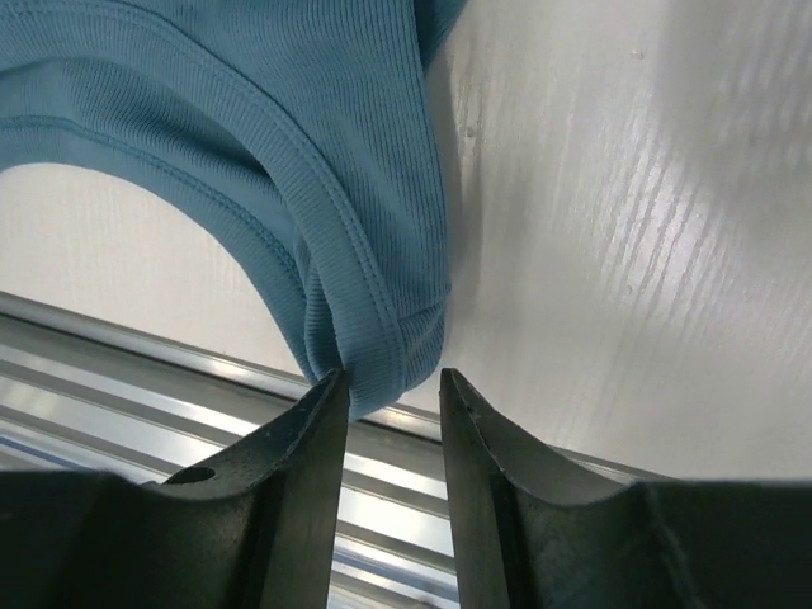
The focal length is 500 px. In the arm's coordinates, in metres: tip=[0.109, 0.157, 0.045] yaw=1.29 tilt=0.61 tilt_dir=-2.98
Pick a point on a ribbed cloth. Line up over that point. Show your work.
Ribbed cloth: pixel (272, 117)
Going straight down, the gripper lands at: (401, 364)
Offset right in the image ≈ -0.044 m
Offset up in the image ≈ 0.074 m
Image right, in the arm's axes = (cos(yaw), sin(yaw)) = (cos(1.29), sin(1.29)) = (0.277, 0.961)
Image up, in the arm's axes = (-sin(yaw), cos(yaw)) = (-0.961, 0.277)
Move = offset right × image right + offset up × image up = -0.044 × (0.277, 0.961) + 0.074 × (-0.961, 0.277) = (-0.083, -0.022) m
Target = tip + move = (0.109, 0.157) + (-0.083, -0.022) = (0.026, 0.135) m
Length of the move = √((-0.083)² + (-0.022)²) = 0.086 m
Already lined up (within 0.02 m)? 0.086 ≥ 0.02, so no
